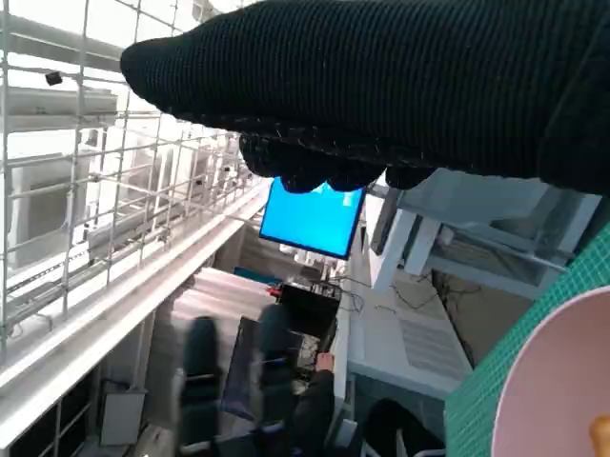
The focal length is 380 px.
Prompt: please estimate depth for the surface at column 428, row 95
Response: Around 6.0cm.

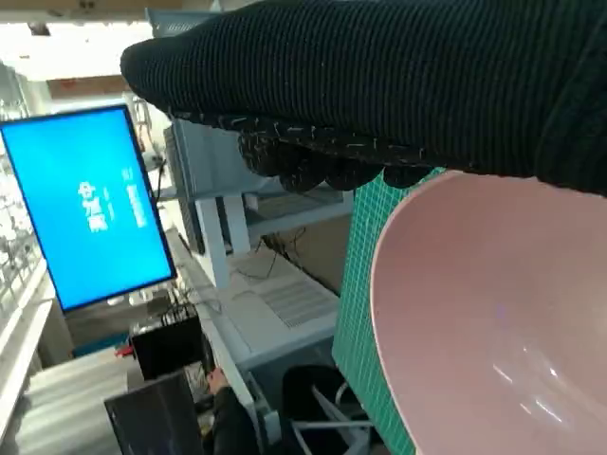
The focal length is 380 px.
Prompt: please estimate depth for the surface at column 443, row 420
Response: Around 20.7cm.

